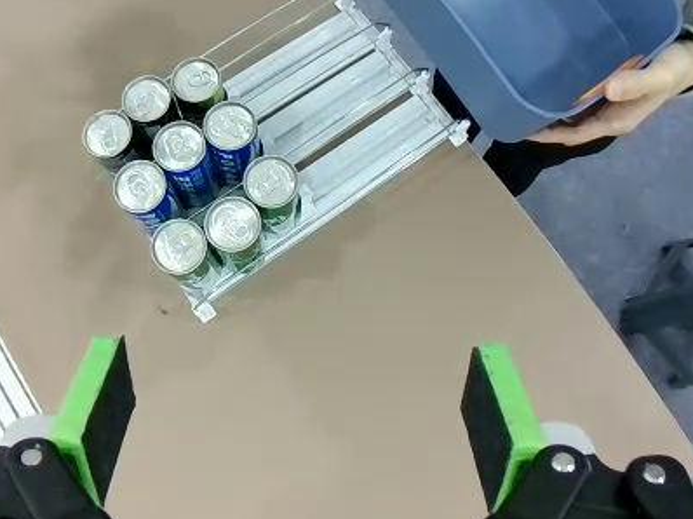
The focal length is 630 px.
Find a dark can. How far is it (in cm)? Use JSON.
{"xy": [228, 122], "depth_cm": 59.9}
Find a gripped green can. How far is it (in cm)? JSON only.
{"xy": [272, 181], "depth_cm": 57.9}
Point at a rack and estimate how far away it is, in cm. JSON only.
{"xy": [342, 105], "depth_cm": 74.9}
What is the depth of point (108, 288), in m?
0.692
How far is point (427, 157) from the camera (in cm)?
73.4
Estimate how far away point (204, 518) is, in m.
0.614
